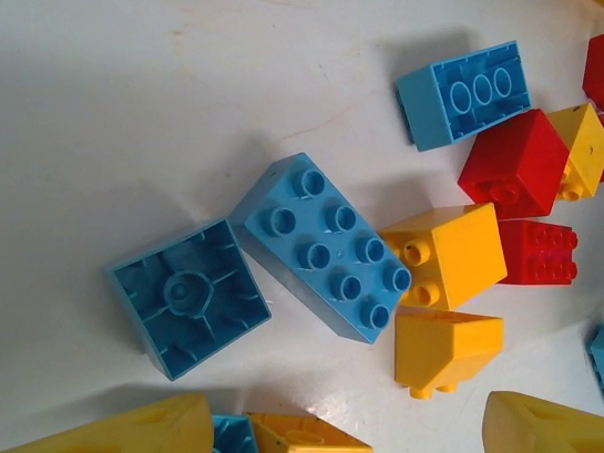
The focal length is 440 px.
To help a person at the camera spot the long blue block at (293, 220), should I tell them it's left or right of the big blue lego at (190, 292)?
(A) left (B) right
B

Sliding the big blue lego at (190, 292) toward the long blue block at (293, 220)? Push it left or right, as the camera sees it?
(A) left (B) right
B

